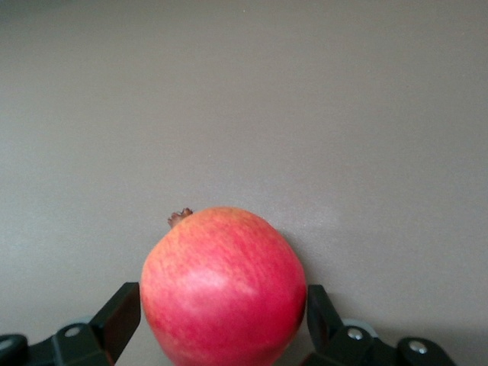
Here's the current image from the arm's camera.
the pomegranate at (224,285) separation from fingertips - 4.9 cm
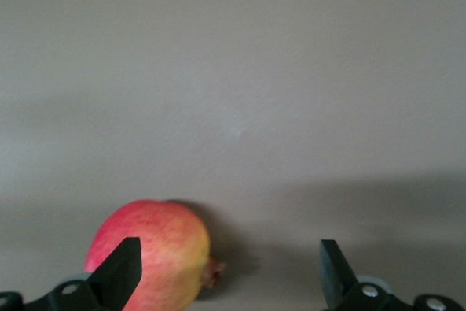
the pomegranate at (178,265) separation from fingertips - 3.6 cm
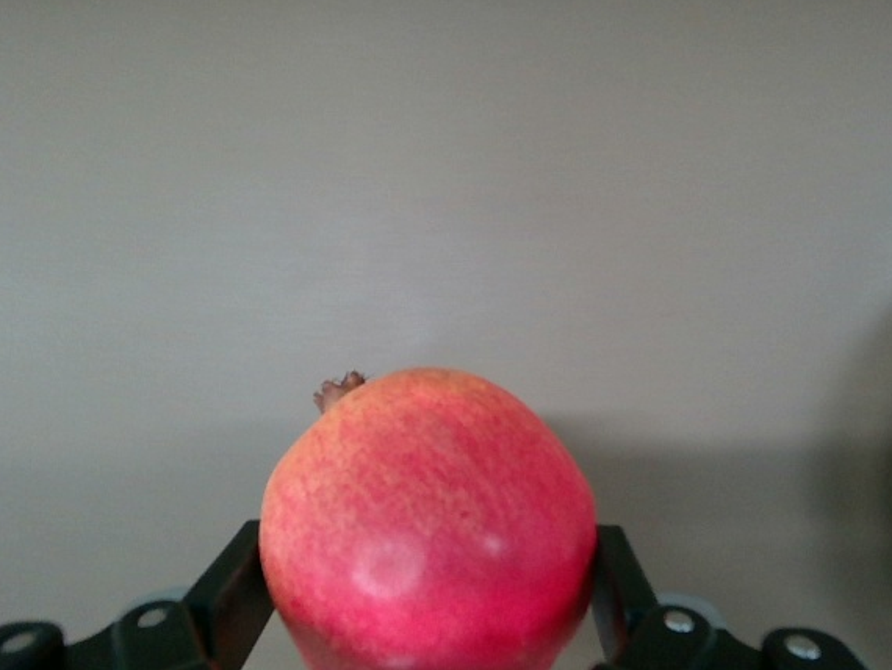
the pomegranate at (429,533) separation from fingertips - 5.0 cm
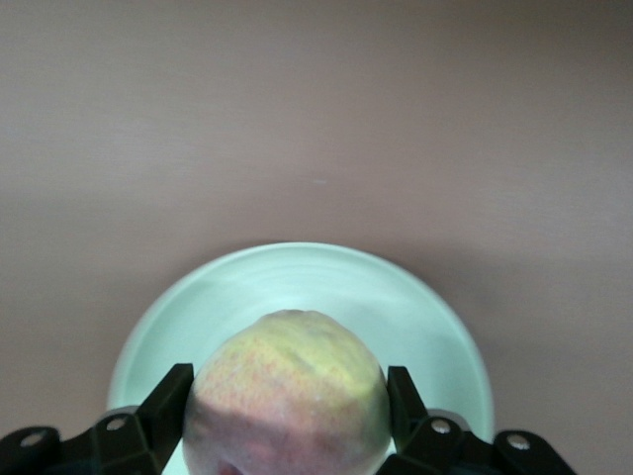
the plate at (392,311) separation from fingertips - 9.6 cm
